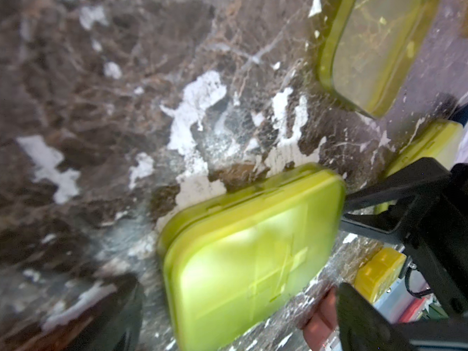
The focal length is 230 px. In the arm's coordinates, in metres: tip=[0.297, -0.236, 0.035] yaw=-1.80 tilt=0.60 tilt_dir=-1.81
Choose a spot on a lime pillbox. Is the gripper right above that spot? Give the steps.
Lime pillbox: pixel (249, 260)
Going straight down, the gripper lands at: (235, 289)
Offset right in the picture ≈ 0.007 m
Offset up in the picture ≈ 0.011 m
Picture right, in the arm's axes = (cos(yaw), sin(yaw)) = (cos(-1.80), sin(-1.80)) = (-0.227, -0.974)
Picture up, in the arm's axes = (-sin(yaw), cos(yaw)) = (0.974, -0.227)
Move = offset right × picture right + offset up × picture up = 0.007 × (-0.227, -0.974) + 0.011 × (0.974, -0.227) = (0.009, -0.009) m
New position = tip + move = (0.297, -0.236) + (0.009, -0.009) = (0.306, -0.245) m
Length of the move = √(0.009² + (-0.009)²) = 0.013 m
Lined up (within 0.02 m)? 0.013 < 0.02, so yes
